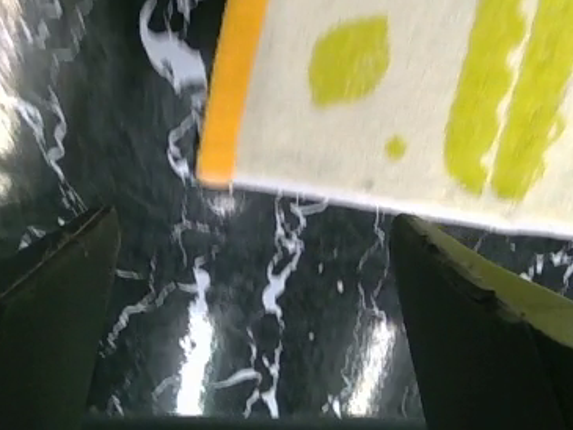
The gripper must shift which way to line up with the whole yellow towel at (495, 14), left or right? Right.
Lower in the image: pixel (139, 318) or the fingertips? Pixel (139, 318).
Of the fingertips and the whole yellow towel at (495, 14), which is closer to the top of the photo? The whole yellow towel at (495, 14).
